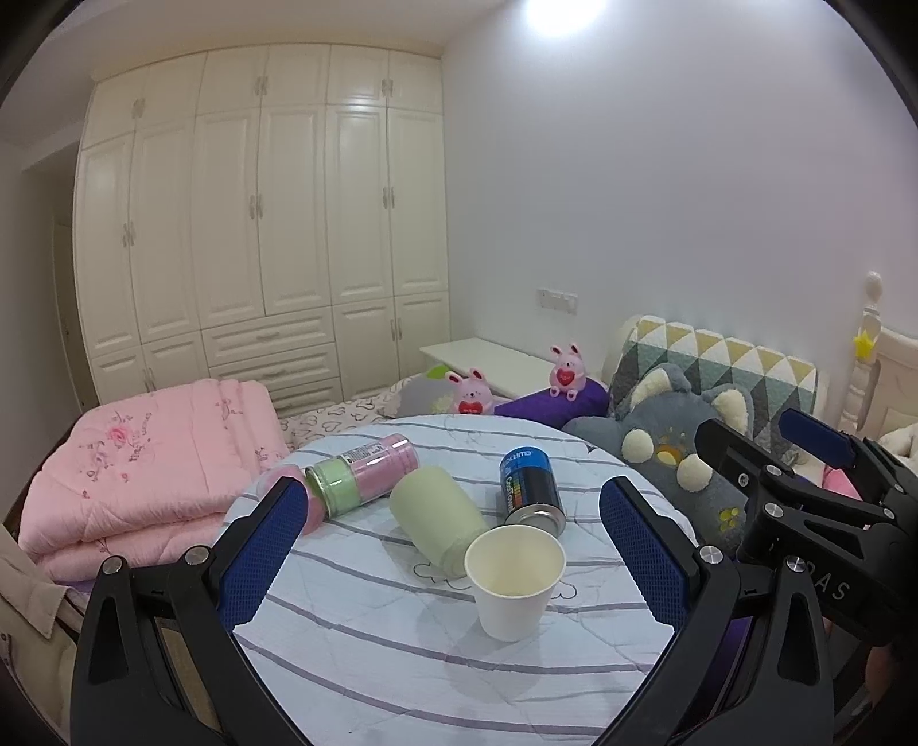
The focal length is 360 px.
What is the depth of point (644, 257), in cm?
108.4
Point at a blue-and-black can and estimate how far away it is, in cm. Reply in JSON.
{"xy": [525, 482], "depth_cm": 35.0}
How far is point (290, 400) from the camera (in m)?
1.93
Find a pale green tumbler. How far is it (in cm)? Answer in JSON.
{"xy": [439, 517], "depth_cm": 30.8}
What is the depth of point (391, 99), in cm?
167.5
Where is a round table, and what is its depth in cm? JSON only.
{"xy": [402, 677], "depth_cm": 19.5}
